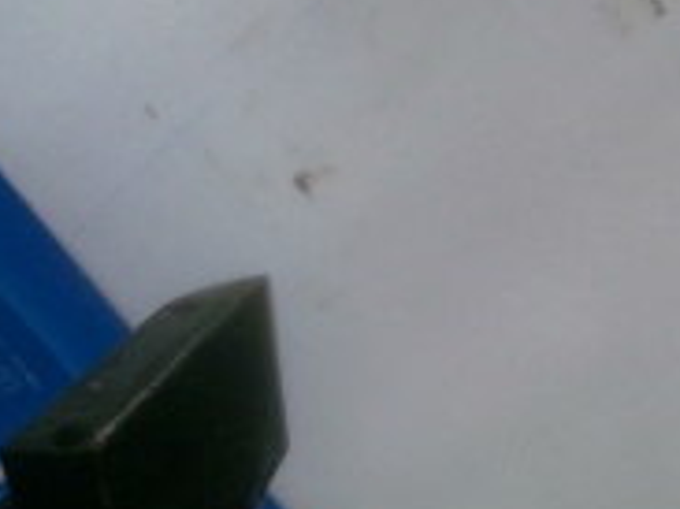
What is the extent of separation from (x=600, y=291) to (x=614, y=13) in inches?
3.55

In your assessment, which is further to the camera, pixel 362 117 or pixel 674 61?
pixel 362 117

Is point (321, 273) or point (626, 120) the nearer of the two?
point (626, 120)

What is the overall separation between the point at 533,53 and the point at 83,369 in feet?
0.569

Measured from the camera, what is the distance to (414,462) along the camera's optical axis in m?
0.289

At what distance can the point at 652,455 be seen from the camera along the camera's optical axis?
263 mm

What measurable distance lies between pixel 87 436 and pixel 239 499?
2.8 cm

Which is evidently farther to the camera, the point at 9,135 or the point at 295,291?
the point at 9,135

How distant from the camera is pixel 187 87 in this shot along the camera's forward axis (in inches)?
11.53

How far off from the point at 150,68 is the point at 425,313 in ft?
0.408

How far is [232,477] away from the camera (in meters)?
0.093

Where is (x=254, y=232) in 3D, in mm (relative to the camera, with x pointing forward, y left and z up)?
(293, 28, 7)

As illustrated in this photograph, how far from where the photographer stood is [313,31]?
27.7cm

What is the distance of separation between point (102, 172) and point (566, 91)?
0.163 m

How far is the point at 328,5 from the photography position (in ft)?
0.900

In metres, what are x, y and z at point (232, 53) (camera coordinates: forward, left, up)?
(0.287, 0.034, 0.067)

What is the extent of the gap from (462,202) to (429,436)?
0.278 ft

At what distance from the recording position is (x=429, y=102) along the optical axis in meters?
0.269

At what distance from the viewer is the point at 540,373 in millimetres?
271

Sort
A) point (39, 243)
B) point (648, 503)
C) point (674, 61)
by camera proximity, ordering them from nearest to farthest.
point (674, 61), point (648, 503), point (39, 243)

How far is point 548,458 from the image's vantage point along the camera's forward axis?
27.4cm

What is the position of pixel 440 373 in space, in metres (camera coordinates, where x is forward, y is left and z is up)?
(0.282, -0.035, -0.042)

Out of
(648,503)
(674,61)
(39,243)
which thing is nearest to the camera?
(674,61)
